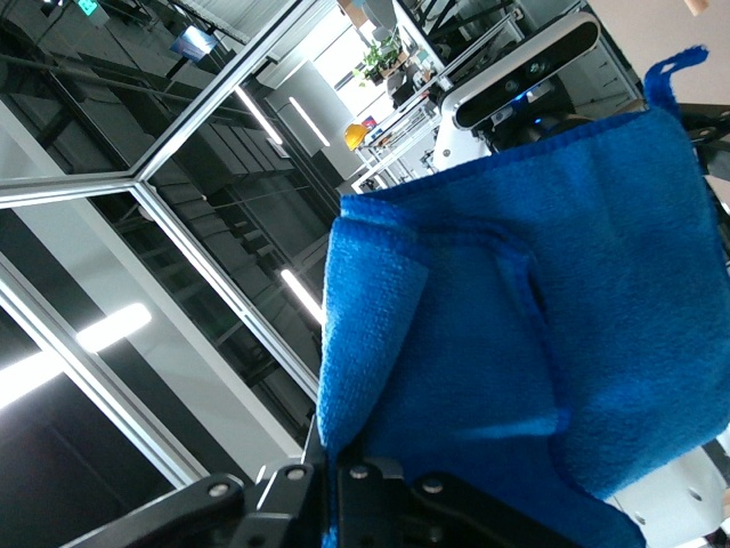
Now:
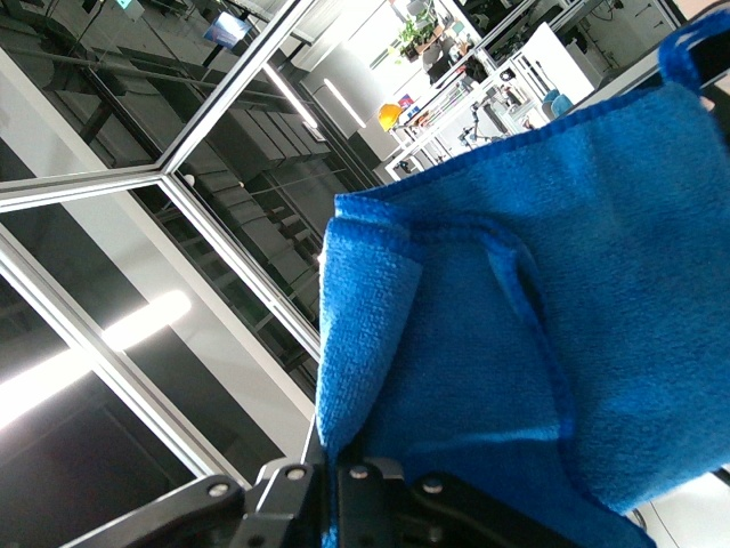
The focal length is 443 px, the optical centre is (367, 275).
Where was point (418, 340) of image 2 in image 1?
moved
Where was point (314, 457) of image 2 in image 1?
on the gripper
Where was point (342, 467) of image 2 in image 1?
on the gripper
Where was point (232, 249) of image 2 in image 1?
[203, 258]
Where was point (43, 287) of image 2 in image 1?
[16, 287]
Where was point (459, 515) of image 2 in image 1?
on the gripper
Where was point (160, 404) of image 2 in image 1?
[134, 408]
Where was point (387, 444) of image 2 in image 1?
moved
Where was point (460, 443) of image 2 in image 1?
moved
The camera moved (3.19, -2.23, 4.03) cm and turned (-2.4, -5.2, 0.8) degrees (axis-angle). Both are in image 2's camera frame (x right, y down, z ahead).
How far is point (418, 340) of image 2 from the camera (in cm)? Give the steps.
Match in image 1: it moved, so can't triangulate
Depth ~ 14.9 cm
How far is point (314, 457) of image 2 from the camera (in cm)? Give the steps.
Match in image 1: it moves with the camera, so can't triangulate
Depth ~ 12.9 cm
